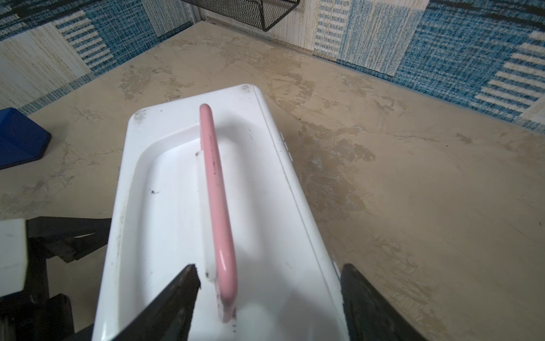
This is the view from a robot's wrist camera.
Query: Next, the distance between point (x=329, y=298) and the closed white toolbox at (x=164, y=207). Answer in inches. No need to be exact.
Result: Somewhere around 5 inches.
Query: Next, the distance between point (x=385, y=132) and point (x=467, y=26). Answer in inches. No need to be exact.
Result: Somewhere around 8 inches.
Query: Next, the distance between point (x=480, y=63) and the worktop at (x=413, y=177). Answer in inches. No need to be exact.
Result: Somewhere around 9 inches.
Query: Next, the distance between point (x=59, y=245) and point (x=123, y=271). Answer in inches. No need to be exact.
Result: Somewhere around 5 inches.
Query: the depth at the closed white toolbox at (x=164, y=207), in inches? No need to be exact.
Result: The closed white toolbox at (x=164, y=207) sits about 6 inches away.
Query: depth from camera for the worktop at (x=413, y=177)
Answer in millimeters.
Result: The worktop at (x=413, y=177) sits about 282 millimeters away.
